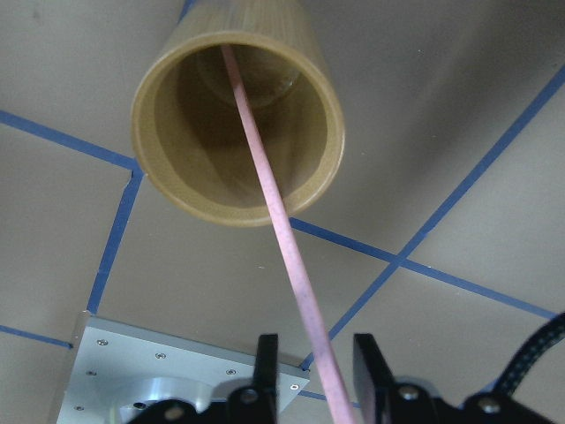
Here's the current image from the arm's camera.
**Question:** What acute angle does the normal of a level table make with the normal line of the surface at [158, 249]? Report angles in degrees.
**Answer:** 0

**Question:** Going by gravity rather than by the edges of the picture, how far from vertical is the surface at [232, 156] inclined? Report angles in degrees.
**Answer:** 3

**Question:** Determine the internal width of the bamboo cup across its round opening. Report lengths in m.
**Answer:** 0.074

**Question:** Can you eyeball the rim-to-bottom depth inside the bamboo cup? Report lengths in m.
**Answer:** 0.114

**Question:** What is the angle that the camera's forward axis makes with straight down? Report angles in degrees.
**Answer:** 37

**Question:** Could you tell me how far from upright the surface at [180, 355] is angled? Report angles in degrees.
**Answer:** 89

